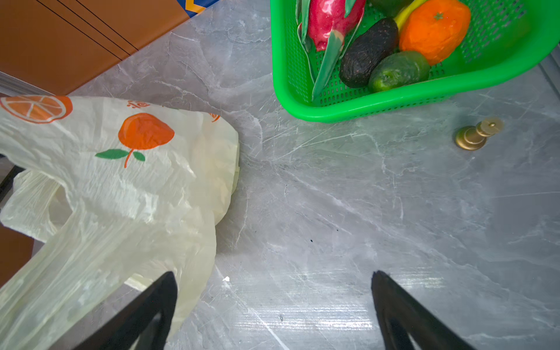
Judging from the image, how far is the green avocado located at x=398, y=71 from the orange located at x=435, y=28?
=> About 7cm.
What's the depth of the orange located at x=435, y=28 in this frame?
=> About 24cm.
In this picture, how far from the camera is the dark avocado located at x=368, y=51?
=> About 26cm.
What's the distance to the green avocado located at x=398, y=71 from the camera position?
=> About 23cm.
Between the dark avocado located at x=368, y=51 and the spot at x=358, y=239, what's the distance?
=> About 23cm.
Where along the depth axis is the spot at x=198, y=80, counting from the camera?
=> About 45cm.
Which of the spot at x=252, y=241 and the spot at x=256, y=27 is at the front, depth-wise?
=> The spot at x=252, y=241.
How far is the spot at x=500, y=175 from where the picture was taken?
=> About 23cm.
